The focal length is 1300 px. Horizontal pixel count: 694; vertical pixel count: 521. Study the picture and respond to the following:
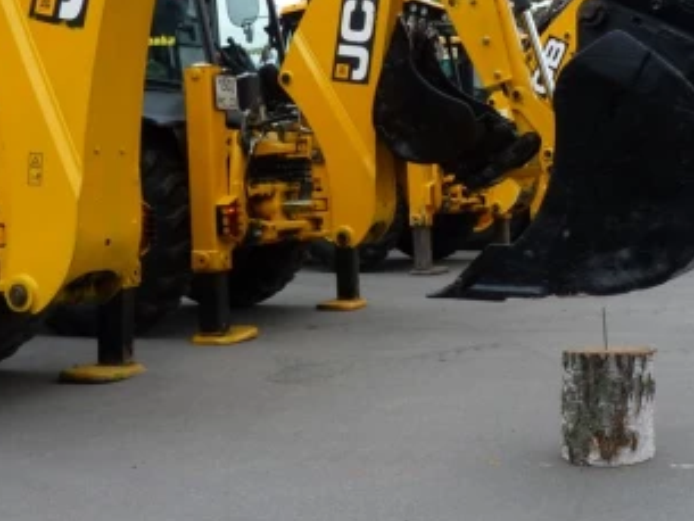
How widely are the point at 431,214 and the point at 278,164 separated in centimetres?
308

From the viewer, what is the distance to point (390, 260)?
1615 centimetres

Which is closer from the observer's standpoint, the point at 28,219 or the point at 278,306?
the point at 28,219

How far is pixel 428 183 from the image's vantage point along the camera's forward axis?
12.8m

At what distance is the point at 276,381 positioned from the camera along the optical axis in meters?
7.83

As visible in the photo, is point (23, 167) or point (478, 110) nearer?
point (23, 167)

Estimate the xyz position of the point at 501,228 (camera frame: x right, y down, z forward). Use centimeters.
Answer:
(180, -37, 1512)

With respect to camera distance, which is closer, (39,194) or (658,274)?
(658,274)

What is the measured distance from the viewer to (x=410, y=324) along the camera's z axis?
10114mm

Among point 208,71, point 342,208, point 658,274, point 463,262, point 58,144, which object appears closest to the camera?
point 658,274

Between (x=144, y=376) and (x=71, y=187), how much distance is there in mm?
1958

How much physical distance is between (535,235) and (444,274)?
9.22 meters

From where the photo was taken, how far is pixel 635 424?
5.62 metres

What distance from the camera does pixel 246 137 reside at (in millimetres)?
9238

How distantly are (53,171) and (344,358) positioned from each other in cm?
282

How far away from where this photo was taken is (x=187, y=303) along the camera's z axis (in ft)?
38.8

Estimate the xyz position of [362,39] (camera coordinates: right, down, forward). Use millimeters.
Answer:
(124, -1777, 10419)

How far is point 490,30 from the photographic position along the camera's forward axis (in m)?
11.4

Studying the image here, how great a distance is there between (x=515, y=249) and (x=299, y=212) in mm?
5371

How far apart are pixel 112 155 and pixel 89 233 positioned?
0.43 m

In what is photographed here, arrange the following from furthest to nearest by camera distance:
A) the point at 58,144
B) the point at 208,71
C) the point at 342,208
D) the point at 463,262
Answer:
the point at 463,262 > the point at 342,208 > the point at 208,71 > the point at 58,144

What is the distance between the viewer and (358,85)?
1032 centimetres

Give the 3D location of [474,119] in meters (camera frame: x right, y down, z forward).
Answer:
(1.02, -1.13, 10.33)
